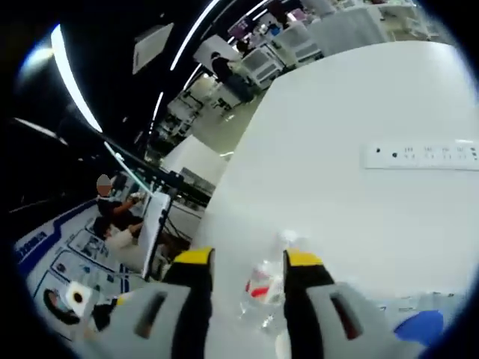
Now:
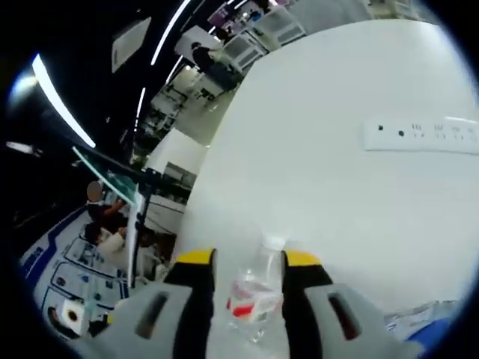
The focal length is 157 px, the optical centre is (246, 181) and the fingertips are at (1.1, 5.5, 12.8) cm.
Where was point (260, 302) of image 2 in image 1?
[274, 285]
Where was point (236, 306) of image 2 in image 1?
[254, 288]
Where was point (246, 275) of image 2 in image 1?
[264, 263]
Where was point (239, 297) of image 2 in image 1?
[257, 280]
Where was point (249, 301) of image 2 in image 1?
[266, 283]
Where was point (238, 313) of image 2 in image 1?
[256, 293]
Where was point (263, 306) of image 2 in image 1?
[277, 288]
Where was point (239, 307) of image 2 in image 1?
[256, 289]
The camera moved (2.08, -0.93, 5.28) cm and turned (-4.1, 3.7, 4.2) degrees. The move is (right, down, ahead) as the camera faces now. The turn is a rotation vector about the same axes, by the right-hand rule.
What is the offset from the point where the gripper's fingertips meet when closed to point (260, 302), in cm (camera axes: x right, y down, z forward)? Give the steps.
Same point in image 1: (274, 285)
Lens distortion: too large to triangulate
Depth ~ 13.3 cm
Right of the camera ~ 1.5 cm
Down from the camera ~ 13.2 cm
Offset = (right, down, depth) - fingertips = (1.5, 13.2, 13.3) - (1.1, 5.5, 12.8) = (0.4, 7.7, 0.5) cm
Would the fingertips close on that exact spot? no
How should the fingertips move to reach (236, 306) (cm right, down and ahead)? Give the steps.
Same point in image 1: (254, 288)
Lens distortion: too large to triangulate
Depth ~ 13.9 cm
Right of the camera ~ -1.1 cm
Down from the camera ~ 14.5 cm
Offset = (right, down, depth) - fingertips = (-1.1, 14.5, 13.9) - (1.1, 5.5, 12.8) = (-2.2, 9.0, 1.1) cm
Would the fingertips close on that exact spot? no
